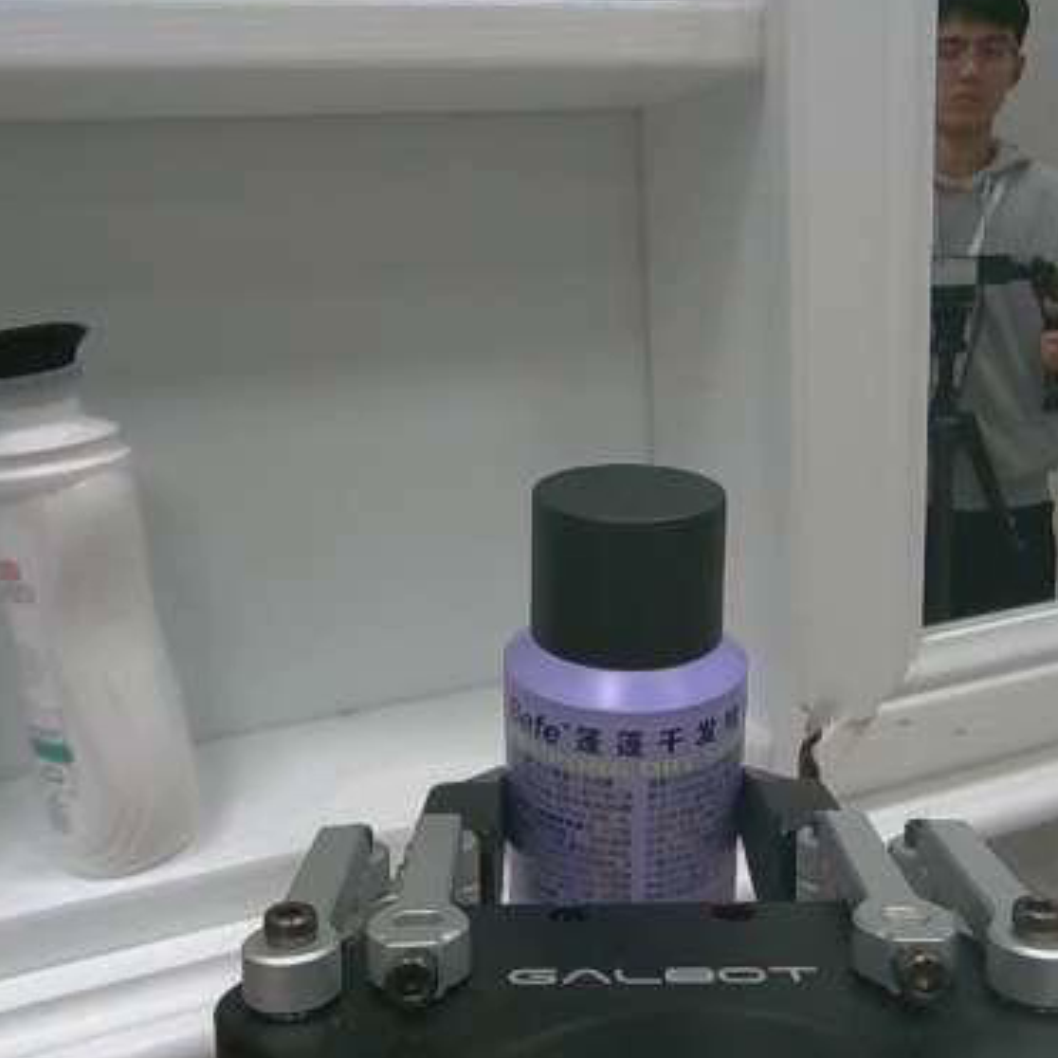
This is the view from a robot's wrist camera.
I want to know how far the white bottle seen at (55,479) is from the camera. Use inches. Roughly 11.5 in.
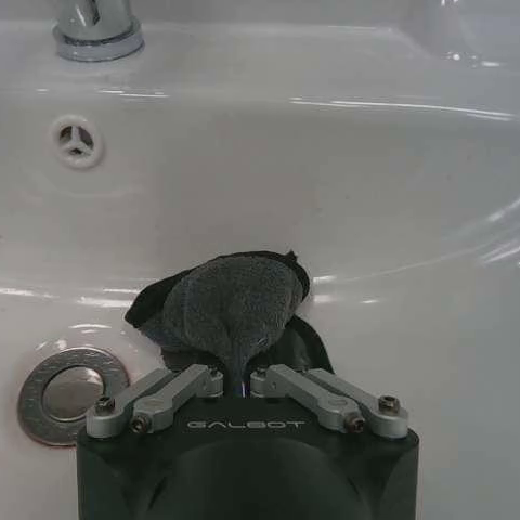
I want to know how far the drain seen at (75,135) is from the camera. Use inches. Roughly 9.3 in.
